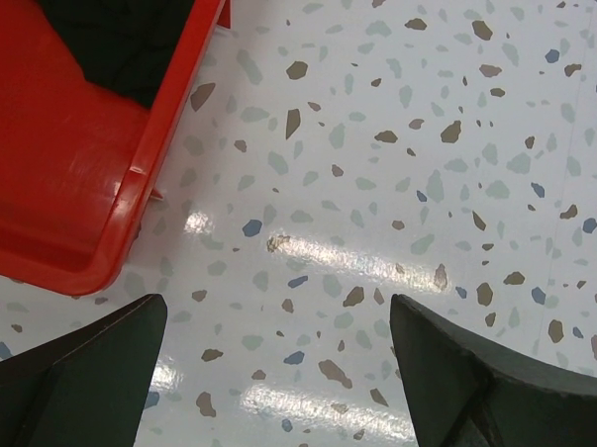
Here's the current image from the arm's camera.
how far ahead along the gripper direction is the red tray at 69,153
6.1 inches
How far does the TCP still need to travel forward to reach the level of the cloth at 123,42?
7.9 inches
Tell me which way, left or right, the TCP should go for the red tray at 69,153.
left
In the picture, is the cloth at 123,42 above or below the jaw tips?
above
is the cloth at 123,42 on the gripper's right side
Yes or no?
no
